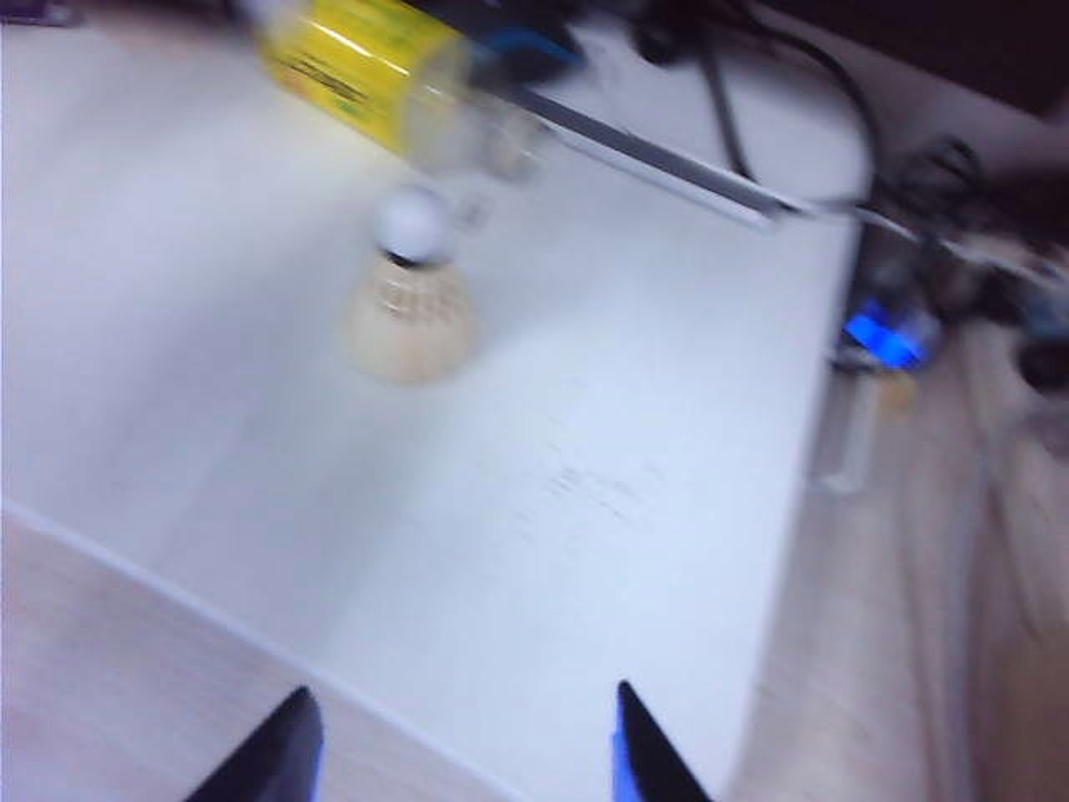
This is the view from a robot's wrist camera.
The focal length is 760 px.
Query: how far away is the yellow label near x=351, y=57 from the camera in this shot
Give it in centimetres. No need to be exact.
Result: About 36 cm from the camera.
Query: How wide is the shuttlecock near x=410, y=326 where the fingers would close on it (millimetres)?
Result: Around 48 mm across.
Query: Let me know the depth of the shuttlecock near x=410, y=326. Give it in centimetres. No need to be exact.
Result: Its depth is about 32 cm.
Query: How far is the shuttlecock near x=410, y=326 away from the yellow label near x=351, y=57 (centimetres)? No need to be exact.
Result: 14 cm
